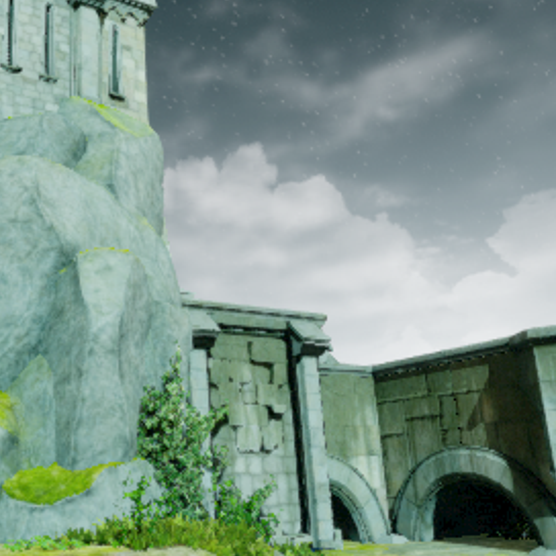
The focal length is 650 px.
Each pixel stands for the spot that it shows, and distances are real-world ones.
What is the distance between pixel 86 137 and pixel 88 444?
25.3 feet

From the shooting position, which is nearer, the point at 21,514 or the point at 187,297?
the point at 21,514

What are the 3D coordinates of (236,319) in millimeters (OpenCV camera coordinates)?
(-1191, 1103, 16685)

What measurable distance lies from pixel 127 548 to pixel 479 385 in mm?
11055

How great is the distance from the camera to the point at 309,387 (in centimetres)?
1741

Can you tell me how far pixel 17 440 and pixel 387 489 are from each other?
37.5 feet

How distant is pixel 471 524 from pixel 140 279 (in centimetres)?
1266

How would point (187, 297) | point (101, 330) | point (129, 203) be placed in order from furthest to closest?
point (187, 297)
point (129, 203)
point (101, 330)

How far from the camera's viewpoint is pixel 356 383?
19470 millimetres

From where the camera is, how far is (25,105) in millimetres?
15385

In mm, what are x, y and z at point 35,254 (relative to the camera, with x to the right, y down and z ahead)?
(-4868, -463, 12406)

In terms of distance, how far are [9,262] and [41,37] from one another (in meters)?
7.09

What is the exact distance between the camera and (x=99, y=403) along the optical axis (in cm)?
1130

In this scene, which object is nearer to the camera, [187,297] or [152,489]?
[152,489]

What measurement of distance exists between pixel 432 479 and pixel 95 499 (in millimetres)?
10114

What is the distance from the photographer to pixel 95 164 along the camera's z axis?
1481 centimetres

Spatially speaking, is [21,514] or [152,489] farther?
[152,489]

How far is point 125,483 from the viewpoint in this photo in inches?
404

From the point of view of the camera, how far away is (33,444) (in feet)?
36.8

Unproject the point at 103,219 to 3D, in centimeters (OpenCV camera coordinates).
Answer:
(-386, -125, 1383)

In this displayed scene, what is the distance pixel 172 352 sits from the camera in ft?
43.0

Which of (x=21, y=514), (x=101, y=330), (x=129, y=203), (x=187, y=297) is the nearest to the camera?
(x=21, y=514)

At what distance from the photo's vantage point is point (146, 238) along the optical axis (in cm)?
1460
